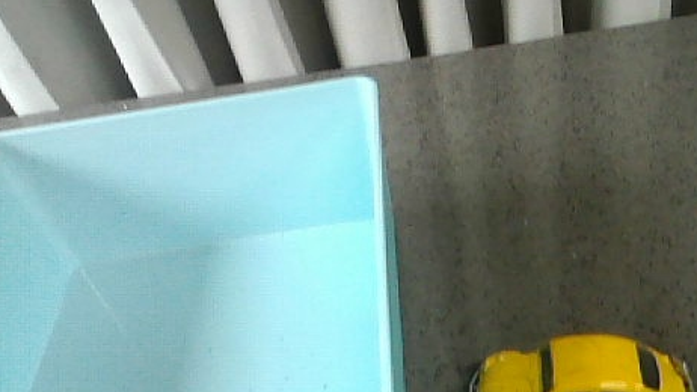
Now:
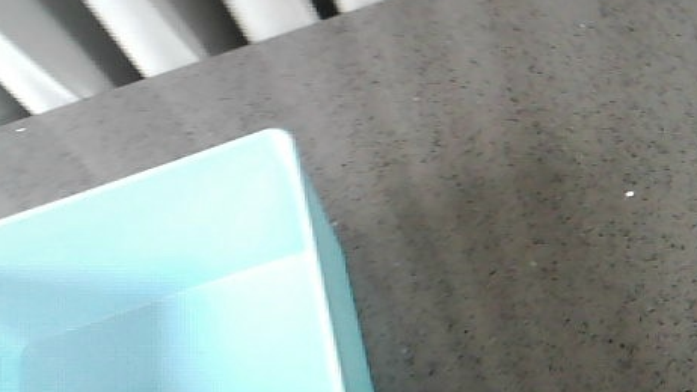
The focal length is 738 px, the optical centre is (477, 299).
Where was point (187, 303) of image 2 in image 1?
[240, 250]
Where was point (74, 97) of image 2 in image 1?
[180, 87]
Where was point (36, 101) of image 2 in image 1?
[146, 84]
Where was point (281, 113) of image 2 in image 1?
hidden
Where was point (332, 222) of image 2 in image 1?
[391, 200]
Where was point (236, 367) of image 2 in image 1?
[273, 305]
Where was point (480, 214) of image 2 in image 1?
[530, 212]
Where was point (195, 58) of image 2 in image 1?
[294, 70]
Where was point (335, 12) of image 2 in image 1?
[425, 54]
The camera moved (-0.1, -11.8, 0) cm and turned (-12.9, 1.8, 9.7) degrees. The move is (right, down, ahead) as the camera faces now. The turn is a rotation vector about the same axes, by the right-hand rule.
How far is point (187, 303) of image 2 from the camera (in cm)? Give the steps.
Match in image 1: (240, 250)
Lens distortion: small
Without the rotation = (240, 250) rotated by (12.9, -1.8, -9.7) degrees = (186, 123)
Disparity in y = 123 - 303 = -180 px
Pixels from centre = 123 - 299 = -176 px
Depth = (focal length × move down - pixels from centre × move ahead) / disparity = (738 × (-11.8) - (-176) × 0) / (-180) = (-8708.4 - 0) / (-180) = -8708.4 / (-180) = 48.4 cm
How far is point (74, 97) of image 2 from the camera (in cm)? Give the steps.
Match in image 1: (180, 87)
Lens distortion: small
Without the rotation = (180, 87) rotated by (12.9, -1.8, -9.7) degrees = (75, -49)
Disparity in y = -49 - 97 = -146 px
Pixels from centre = -49 - 299 = -348 px
Depth = (focal length × move down - pixels from centre × move ahead) / disparity = (738 × (-11.8) - (-348) × 0) / (-146) = (-8708.4 - 0) / (-146) = -8708.4 / (-146) = 59.6 cm
